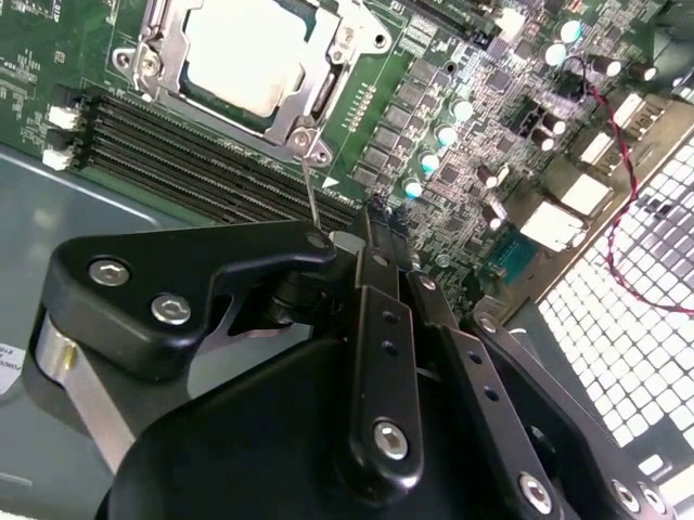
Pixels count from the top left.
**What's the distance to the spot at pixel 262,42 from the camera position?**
17.1 centimeters.

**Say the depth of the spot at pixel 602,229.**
17.9 centimeters.

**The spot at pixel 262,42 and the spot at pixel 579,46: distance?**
13.0 centimeters.

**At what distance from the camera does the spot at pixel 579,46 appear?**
17.6 centimeters.

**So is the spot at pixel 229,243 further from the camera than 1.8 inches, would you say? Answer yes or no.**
Yes.

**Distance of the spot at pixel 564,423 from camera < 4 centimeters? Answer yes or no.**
No.

